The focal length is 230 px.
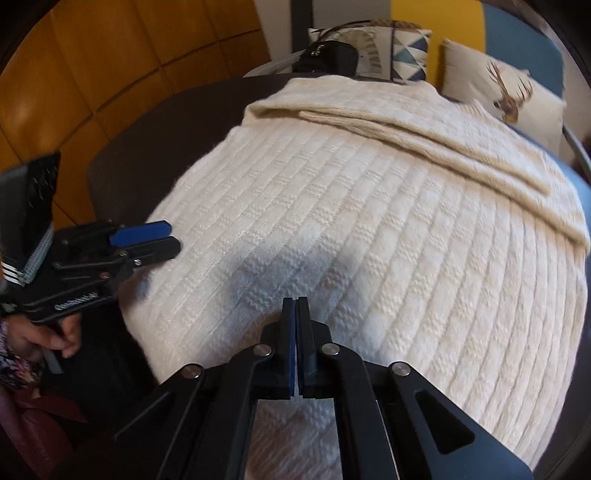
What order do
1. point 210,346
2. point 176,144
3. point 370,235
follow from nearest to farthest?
1. point 210,346
2. point 370,235
3. point 176,144

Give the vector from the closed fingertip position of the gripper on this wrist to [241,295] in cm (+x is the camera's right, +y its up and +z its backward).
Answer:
(-3.3, 0.4, -1.3)

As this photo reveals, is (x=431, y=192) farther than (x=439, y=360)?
Yes

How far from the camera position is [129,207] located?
26.9cm

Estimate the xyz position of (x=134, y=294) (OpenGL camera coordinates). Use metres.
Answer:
(-0.141, -0.044, -0.166)

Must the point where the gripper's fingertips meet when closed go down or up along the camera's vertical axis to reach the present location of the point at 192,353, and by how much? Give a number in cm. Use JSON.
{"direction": "down", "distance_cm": 3.4}

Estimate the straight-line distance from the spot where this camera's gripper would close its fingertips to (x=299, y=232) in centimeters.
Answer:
5.6

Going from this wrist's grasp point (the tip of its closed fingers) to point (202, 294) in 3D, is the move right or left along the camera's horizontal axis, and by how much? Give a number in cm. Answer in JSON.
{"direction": "left", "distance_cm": 6.3}

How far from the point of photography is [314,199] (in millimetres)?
175

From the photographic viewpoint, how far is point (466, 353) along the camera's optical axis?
9.1 cm

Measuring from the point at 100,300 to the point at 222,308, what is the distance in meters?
0.086

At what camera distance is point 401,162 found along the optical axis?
0.184 m

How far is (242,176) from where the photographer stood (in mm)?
210

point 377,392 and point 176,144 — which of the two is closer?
point 377,392

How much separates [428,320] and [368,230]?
0.237ft

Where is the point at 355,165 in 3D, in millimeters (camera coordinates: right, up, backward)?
(57, 71, -188)

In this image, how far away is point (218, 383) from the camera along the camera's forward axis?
65 millimetres

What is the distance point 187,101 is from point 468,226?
0.758 m

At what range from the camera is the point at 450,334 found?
3.96 inches

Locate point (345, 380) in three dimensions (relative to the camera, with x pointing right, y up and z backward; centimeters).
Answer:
(1.7, -4.2, -6.0)

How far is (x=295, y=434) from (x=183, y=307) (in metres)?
0.113

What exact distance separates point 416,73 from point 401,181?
72.4 cm

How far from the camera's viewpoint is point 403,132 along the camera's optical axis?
0.191 m

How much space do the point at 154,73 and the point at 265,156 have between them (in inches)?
42.61

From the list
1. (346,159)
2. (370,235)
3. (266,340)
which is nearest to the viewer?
(266,340)

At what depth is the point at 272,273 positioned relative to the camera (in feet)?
0.482

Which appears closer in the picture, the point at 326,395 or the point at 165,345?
the point at 326,395
